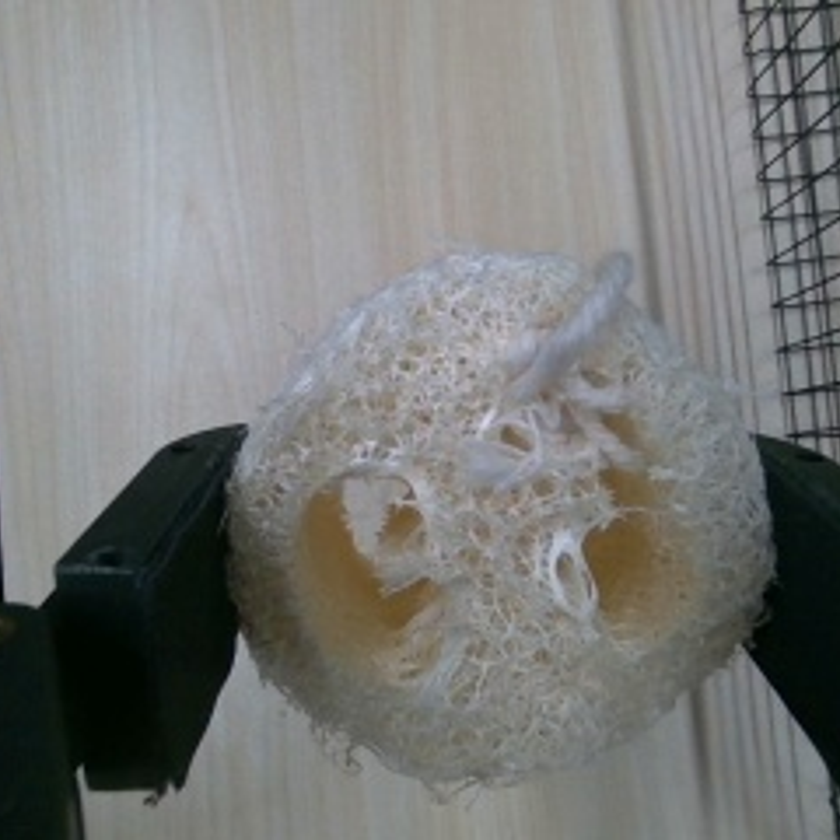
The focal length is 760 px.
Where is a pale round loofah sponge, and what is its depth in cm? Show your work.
Location: (498, 516)
Edges: (280, 689), (690, 366)
Apparent size = √((690 - 280)² + (689 - 366)²) = 522 px
Actual size ≈ 5.1 cm
Depth = focal length · actual size / apparent size = 760 · 5.1 / 522 = 7.4 cm
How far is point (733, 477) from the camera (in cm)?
7.0
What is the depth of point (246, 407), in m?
0.237
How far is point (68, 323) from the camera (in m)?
0.242
